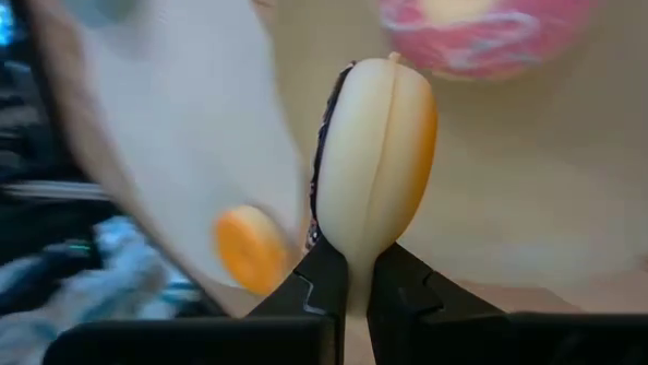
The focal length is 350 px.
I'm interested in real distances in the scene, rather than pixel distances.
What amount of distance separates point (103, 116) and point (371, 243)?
506 mm

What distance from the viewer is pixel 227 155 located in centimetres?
30.8

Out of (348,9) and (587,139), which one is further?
(348,9)

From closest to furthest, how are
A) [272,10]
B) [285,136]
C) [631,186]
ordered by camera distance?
1. [631,186]
2. [272,10]
3. [285,136]

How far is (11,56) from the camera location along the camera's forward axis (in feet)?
1.739

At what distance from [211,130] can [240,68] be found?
7.6cm

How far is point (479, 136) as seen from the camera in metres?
0.161

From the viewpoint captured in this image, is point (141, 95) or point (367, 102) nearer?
point (367, 102)

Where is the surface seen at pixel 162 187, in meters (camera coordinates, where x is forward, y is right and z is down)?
(0.432, -0.198, 0.006)

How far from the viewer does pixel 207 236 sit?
0.399 meters

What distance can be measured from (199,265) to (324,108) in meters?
0.319

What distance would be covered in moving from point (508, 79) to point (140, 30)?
0.320 m

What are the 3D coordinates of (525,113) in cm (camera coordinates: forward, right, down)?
(14.6, 8.3, -2.9)

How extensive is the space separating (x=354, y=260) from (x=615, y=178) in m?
0.117

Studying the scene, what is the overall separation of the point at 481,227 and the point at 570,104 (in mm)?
68

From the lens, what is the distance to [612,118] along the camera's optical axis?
12.8cm

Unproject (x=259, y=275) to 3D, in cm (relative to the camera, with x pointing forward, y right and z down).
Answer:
(29.0, -5.3, 7.7)

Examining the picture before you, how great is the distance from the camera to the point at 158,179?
428 mm

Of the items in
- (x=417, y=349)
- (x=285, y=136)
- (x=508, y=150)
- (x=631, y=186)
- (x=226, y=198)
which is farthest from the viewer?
(x=226, y=198)

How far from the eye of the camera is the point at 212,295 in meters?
0.460

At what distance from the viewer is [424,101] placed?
0.084m

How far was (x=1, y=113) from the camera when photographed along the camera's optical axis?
0.552 m
